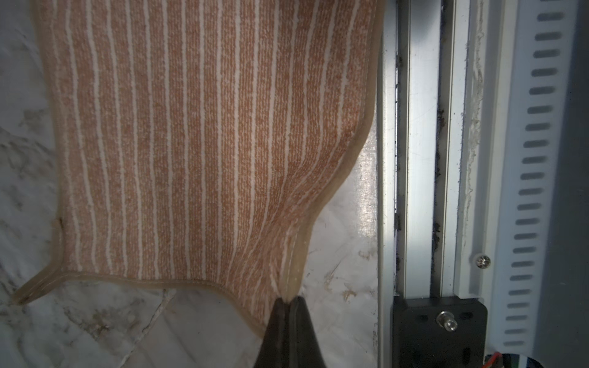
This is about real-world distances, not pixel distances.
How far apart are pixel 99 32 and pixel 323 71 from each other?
0.154m

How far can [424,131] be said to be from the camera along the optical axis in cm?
15.1

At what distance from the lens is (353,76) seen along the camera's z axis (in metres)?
0.142

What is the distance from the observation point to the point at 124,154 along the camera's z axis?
0.502ft

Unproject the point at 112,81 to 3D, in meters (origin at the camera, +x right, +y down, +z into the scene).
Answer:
(-0.126, -0.072, 0.146)

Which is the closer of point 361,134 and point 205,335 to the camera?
point 361,134

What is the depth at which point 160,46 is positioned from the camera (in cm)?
14.0

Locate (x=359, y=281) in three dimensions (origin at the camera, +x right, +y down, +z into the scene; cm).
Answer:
(5.6, 7.0, 16.8)

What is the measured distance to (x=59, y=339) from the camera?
17.9cm

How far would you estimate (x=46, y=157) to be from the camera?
0.511 feet

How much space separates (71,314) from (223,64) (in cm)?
23.1

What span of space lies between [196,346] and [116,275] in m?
0.087

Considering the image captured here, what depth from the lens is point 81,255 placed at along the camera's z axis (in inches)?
6.49

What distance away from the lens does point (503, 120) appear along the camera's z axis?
0.484 ft

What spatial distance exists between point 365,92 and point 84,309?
0.278m

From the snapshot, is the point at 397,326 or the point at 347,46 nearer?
the point at 347,46

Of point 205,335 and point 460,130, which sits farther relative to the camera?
point 205,335

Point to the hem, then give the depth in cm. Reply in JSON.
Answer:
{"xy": [366, 127], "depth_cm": 14.6}
